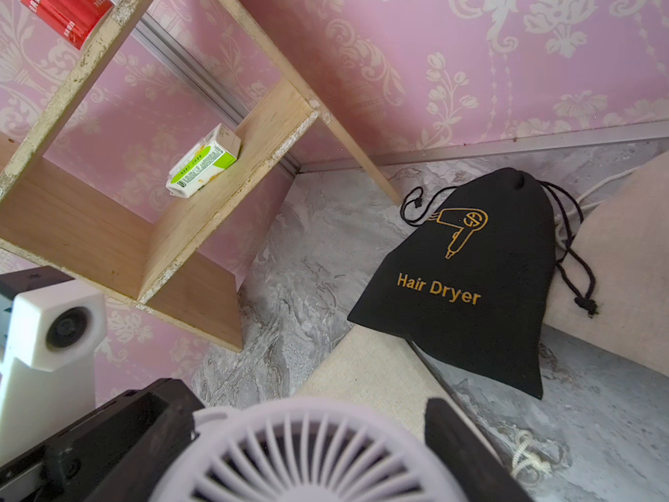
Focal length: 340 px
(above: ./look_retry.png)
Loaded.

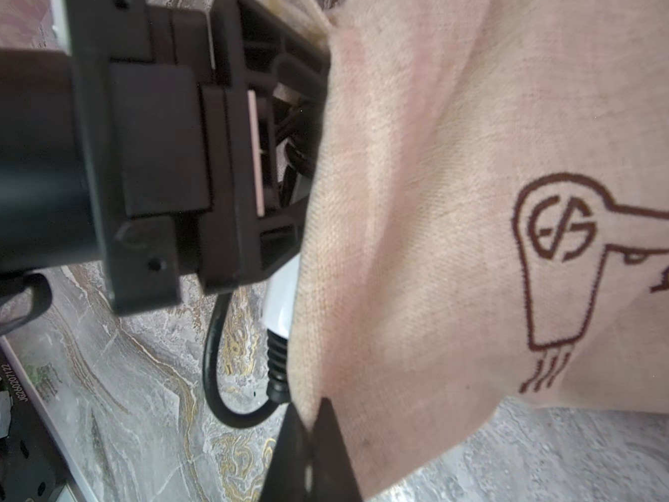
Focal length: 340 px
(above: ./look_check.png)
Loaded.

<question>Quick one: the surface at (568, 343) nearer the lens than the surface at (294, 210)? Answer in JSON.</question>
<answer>{"result": false}</answer>
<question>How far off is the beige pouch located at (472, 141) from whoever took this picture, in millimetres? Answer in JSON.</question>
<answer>{"result_mm": 110}</answer>
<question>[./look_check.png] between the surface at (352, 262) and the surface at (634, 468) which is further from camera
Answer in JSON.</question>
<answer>{"result": "surface at (634, 468)"}</answer>
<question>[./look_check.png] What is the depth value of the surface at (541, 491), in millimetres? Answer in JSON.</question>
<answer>{"result_mm": 176}</answer>
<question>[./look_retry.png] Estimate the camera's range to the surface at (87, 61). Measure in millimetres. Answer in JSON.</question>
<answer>{"result_mm": 309}</answer>
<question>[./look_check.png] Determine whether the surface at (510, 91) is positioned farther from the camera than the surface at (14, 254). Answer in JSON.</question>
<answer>{"result": true}</answer>
